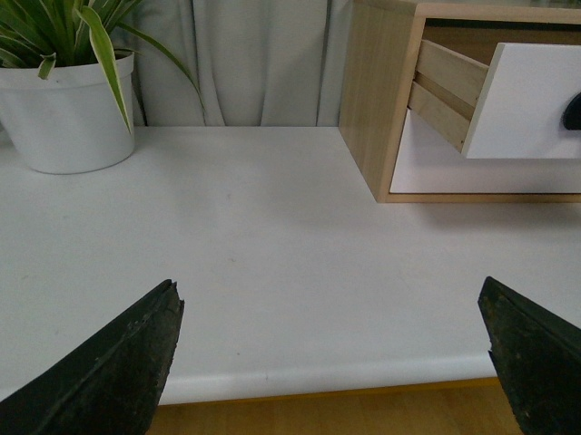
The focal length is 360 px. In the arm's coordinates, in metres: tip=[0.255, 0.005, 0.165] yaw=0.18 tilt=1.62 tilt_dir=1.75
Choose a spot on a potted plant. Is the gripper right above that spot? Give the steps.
Potted plant: pixel (68, 112)
Where the gripper would land: below the image
Error right in the image ≈ -0.267 m
Error up in the image ≈ 0.352 m
Image right, in the arm's axes = (cos(yaw), sin(yaw)) = (cos(0.18), sin(0.18)) = (0.984, 0.179)
Image up, in the arm's axes = (-sin(yaw), cos(yaw)) = (-0.179, 0.984)
Move = error right × image right + error up × image up = -0.267 × (0.984, 0.179) + 0.352 × (-0.179, 0.984) = (-0.326, 0.299) m
Goal = tip + move = (0.255, 0.005) + (-0.326, 0.299) = (-0.071, 0.304) m
Distance to move = √((-0.326)² + 0.299²) = 0.442 m
Lined up (within 0.02 m)? 0.442 ≥ 0.02, so no
